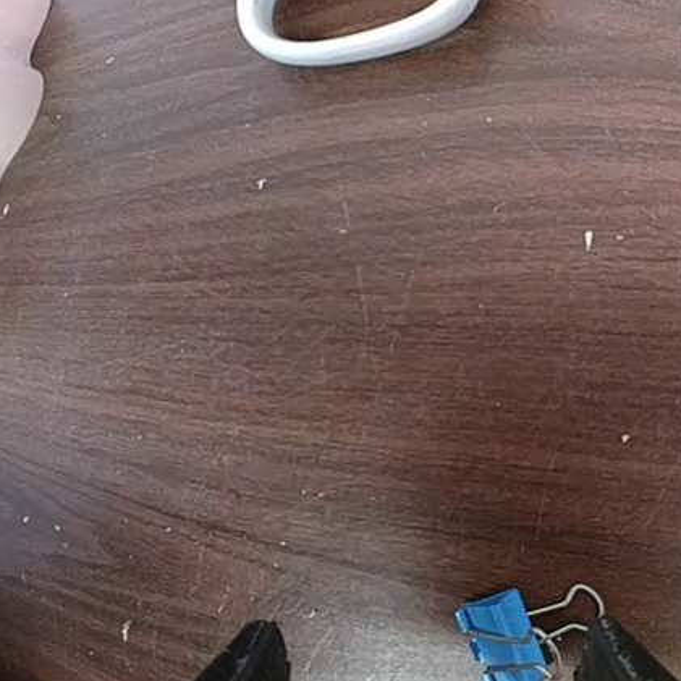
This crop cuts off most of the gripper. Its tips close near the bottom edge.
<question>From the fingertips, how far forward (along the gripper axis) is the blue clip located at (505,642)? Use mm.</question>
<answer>I'd say 21 mm.</answer>
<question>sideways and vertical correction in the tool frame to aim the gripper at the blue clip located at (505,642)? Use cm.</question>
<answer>The alignment correction needed for the blue clip located at (505,642) in gripper coordinates is 1.9 cm right and 2.7 cm down.</answer>
